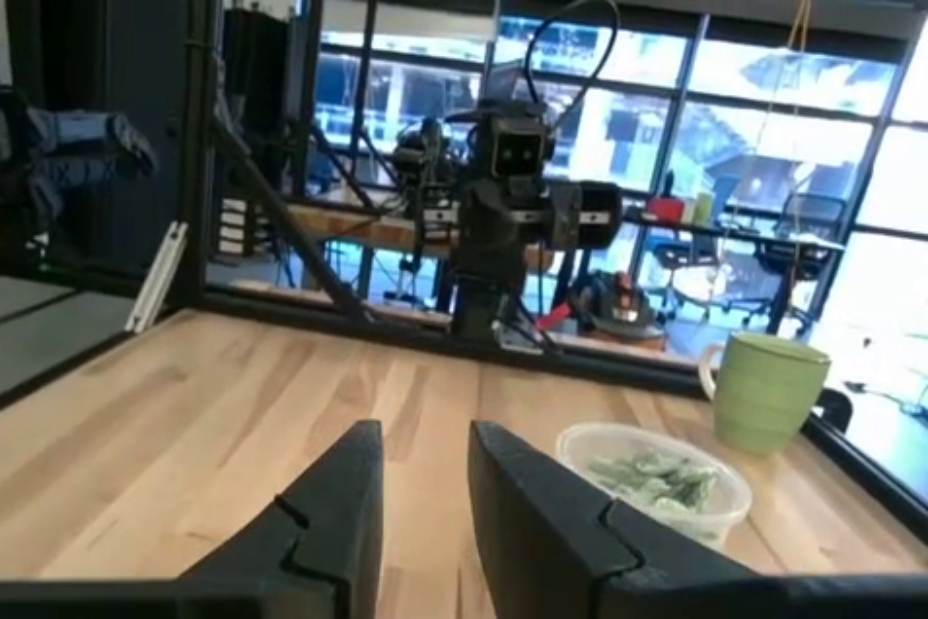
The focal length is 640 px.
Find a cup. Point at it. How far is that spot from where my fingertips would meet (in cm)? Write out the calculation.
Where the fingertips would meet: pixel (441, 455), depth ≈ 10.9 cm
Cup: pixel (765, 388), depth ≈ 57.8 cm
Forward = object depth - fingertip depth = 57.8 - 10.9 = 46.9 cm
Right of the fingertips ≈ 34.5 cm
Down from the fingertips ≈ 1.9 cm
Total distance = sqrt(forward^2 + right^2 + down^2) = sqrt(46.9^2 + 34.5^2 + 1.9^2) = 58.3 cm
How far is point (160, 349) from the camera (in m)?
0.652
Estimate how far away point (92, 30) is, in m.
3.353
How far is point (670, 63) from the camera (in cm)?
424.0
